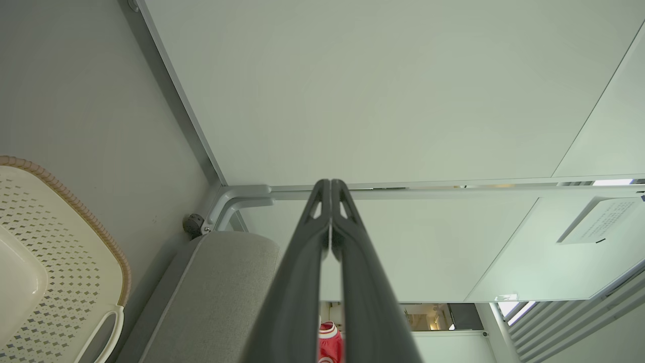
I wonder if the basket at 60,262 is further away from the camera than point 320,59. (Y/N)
N
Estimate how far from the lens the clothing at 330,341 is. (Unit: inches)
23.9 in
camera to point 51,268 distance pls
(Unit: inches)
14.7 in
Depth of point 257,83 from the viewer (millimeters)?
643 mm
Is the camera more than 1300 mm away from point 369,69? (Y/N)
N
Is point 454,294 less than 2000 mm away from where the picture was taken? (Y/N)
Y
